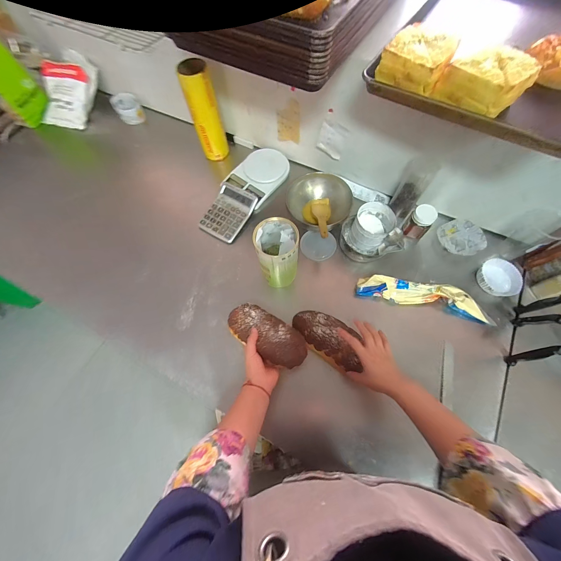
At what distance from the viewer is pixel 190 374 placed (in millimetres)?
666

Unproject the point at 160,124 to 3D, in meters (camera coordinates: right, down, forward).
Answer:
(-0.498, -0.648, 1.034)

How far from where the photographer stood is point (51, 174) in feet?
3.836

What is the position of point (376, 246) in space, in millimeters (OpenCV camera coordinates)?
(284, -100, 741)

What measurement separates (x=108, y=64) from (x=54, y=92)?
25.0cm

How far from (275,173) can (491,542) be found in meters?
0.911

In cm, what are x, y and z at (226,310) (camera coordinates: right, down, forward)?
(-16.1, 8.8, 74.1)

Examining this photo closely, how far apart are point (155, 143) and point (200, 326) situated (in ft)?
2.795

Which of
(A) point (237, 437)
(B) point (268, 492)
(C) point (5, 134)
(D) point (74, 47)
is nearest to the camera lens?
(B) point (268, 492)

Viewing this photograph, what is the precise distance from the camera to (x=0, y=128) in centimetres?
110.7

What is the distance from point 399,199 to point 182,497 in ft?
2.724

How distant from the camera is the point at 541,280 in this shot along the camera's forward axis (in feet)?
2.168

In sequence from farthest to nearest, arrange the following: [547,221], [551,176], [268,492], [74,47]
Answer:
1. [74,47]
2. [547,221]
3. [551,176]
4. [268,492]

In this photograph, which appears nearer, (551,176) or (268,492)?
(268,492)

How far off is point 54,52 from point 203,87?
0.848m

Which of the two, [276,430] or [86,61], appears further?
[86,61]

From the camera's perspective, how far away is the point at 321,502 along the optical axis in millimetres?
238

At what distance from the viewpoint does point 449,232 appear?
0.774 meters

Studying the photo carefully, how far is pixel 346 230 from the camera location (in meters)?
0.788

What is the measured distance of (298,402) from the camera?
0.778 meters

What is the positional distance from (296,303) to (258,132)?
61.7 cm

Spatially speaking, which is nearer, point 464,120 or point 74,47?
point 464,120

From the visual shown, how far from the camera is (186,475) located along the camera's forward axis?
32.9 cm
